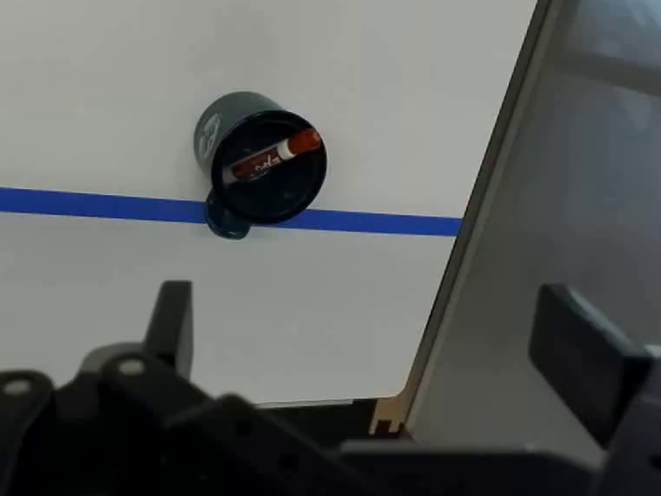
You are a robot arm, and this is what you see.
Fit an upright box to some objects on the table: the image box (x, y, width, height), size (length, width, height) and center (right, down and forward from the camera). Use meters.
dark green mug: [194, 92, 133, 147], [0.127, 0.103, 0.096], [-0.082, -0.078, 0.569] m

